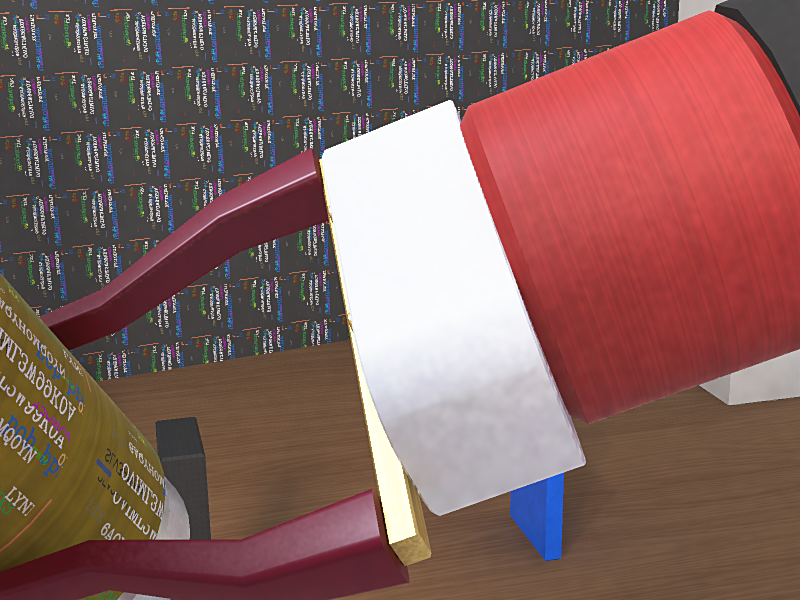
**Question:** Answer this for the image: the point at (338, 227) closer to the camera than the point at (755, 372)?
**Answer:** Yes.

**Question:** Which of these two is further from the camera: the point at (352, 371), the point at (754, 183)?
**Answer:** point at (352, 371)

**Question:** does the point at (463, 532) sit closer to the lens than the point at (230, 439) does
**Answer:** Yes.

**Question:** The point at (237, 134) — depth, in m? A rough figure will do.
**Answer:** 3.4

